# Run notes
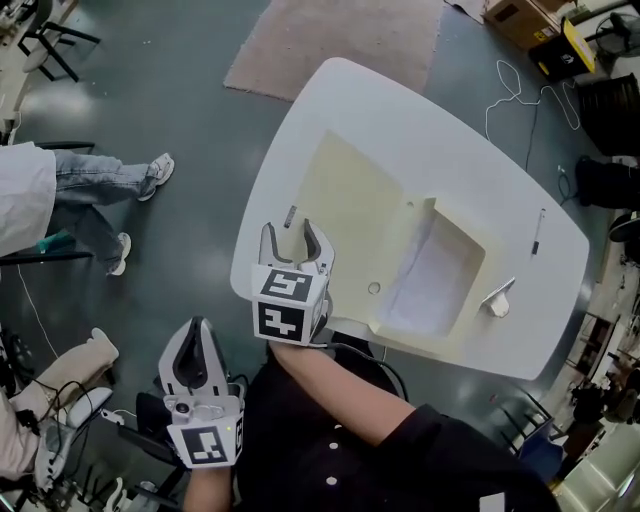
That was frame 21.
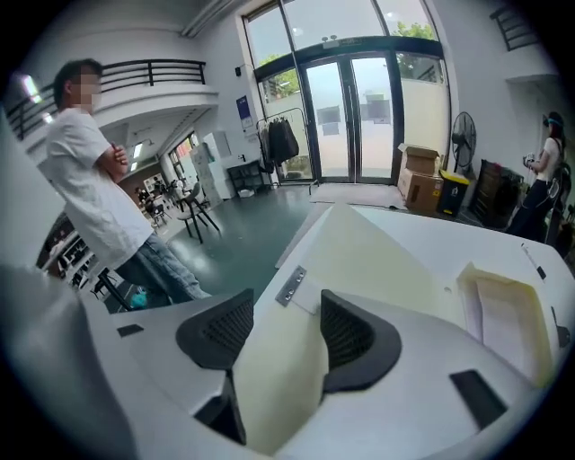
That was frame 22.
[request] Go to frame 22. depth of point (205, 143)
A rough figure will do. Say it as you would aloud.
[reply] Nine feet.
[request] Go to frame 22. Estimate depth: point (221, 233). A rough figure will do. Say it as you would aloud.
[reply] Seven feet.
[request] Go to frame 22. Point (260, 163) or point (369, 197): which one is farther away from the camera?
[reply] Point (260, 163).
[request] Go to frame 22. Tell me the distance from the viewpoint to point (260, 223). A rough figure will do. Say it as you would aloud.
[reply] Seven feet.
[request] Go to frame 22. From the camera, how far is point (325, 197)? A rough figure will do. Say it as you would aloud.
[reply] Seven feet.
